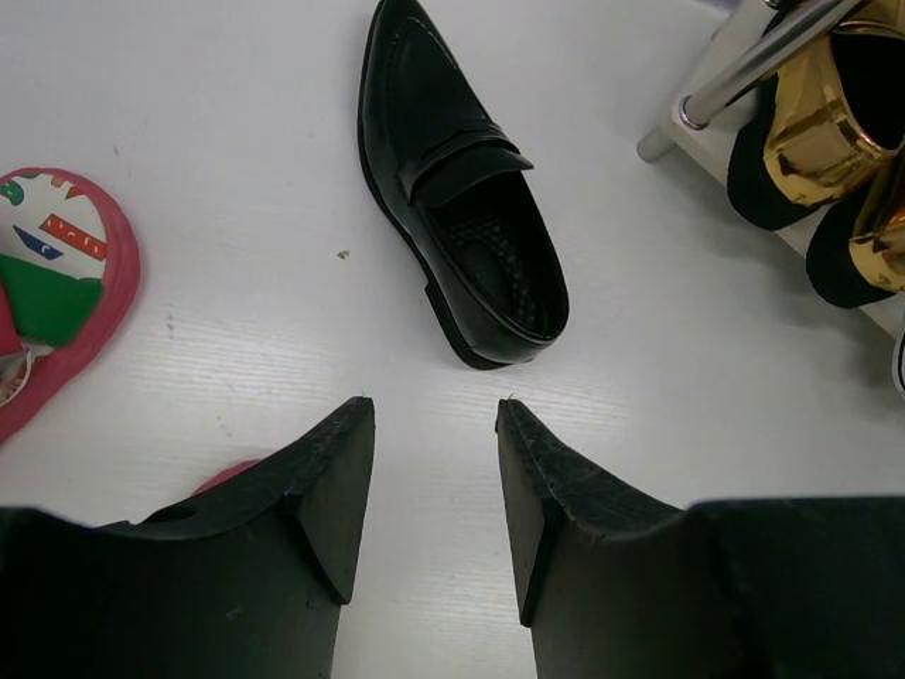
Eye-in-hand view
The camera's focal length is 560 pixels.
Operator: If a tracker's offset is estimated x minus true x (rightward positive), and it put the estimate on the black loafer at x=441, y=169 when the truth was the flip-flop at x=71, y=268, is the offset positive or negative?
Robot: positive
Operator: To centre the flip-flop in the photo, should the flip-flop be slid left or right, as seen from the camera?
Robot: right
